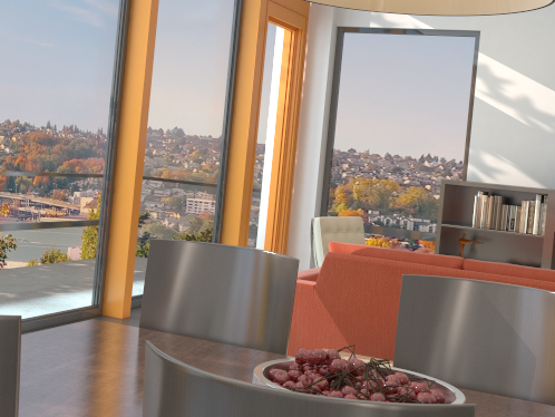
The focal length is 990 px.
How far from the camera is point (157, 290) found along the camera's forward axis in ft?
9.72

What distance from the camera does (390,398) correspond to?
198 centimetres

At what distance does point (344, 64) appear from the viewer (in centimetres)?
993

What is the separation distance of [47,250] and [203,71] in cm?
247

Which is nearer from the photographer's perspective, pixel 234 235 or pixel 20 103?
pixel 20 103

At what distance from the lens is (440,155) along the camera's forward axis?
9.60 meters

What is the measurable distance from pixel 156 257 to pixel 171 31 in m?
4.84

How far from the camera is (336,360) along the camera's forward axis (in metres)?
2.06

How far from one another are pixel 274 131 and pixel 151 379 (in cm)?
820

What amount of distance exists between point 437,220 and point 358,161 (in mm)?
1320

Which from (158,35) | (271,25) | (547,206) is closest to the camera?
(158,35)

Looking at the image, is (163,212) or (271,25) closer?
(163,212)

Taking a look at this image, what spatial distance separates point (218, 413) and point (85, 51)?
5.46m

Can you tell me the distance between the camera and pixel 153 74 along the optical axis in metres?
7.35

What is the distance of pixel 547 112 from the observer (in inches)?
361

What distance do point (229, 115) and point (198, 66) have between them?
2.45ft

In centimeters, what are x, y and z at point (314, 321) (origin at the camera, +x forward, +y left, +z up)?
(493, -18, -55)

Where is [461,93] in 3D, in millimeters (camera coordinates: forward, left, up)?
(9522, -1742, 1099)

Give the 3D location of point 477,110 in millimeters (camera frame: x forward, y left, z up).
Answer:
(9399, -1860, 916)

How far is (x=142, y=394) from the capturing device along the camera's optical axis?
2144 millimetres

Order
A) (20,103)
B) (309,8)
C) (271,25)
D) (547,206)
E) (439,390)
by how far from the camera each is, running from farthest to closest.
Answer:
1. (309,8)
2. (271,25)
3. (547,206)
4. (20,103)
5. (439,390)

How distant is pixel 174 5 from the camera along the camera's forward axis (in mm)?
7535

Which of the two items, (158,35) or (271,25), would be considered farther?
(271,25)
